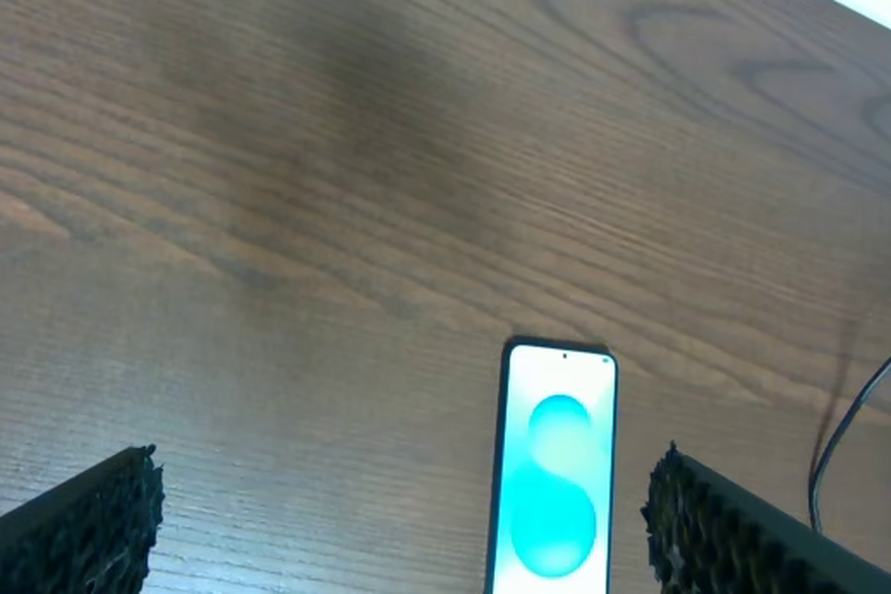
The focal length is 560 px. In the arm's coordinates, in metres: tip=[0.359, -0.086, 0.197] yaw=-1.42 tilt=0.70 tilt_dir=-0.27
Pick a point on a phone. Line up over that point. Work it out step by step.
Phone: at (560, 376)
Going straight down, the gripper lands at: (275, 415)
Gap right in the image ≈ 0.163 m
Gap up in the image ≈ 0.021 m
Image right, in the arm's axes = (cos(yaw), sin(yaw)) = (cos(-1.42), sin(-1.42)) = (0.150, -0.989)
Image up, in the arm's axes = (-sin(yaw), cos(yaw)) = (0.989, 0.150)
Move = gap right × image right + gap up × image up = 0.163 × (0.150, -0.989) + 0.021 × (0.989, 0.150) = (0.045, -0.158) m
Target = tip + move = (0.359, -0.086) + (0.045, -0.158) = (0.404, -0.244) m
Length of the move = √(0.045² + (-0.158)²) = 0.164 m
Lined up before moving (within 0.02 m)? 0.164 ≥ 0.02, so no
